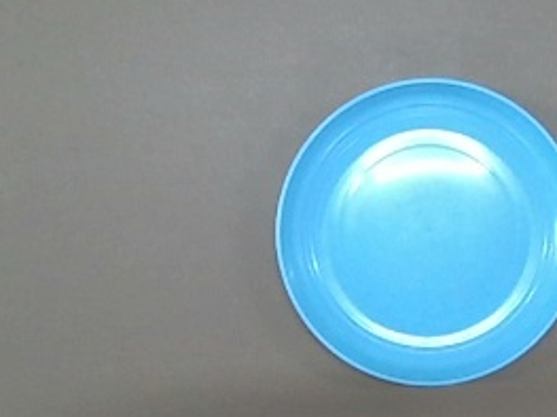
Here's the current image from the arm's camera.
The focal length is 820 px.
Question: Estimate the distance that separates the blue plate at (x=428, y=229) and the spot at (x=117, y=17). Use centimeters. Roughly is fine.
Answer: Straight line: 25 centimeters.

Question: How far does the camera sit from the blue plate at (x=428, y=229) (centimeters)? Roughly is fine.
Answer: It's about 54 centimeters away.

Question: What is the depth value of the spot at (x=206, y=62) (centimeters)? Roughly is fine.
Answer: Looks like 56 centimeters.

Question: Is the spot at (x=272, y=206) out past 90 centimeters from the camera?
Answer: No.

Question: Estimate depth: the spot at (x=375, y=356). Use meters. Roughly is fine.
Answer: 0.53 meters or so.

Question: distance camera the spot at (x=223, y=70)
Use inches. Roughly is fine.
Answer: It's 22 inches away.

